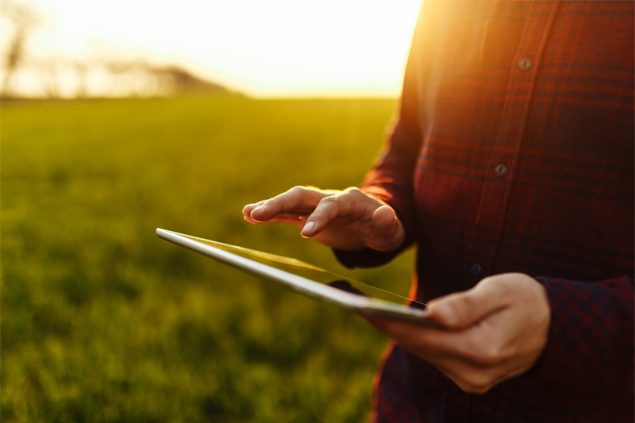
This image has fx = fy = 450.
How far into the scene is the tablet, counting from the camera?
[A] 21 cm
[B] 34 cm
[B]
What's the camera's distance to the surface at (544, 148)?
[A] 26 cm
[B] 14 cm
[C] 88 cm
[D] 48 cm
[D]
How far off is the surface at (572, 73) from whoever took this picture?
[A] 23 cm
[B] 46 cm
[B]
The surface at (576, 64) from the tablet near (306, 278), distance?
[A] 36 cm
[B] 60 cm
[A]
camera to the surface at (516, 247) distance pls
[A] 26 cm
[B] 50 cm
[B]
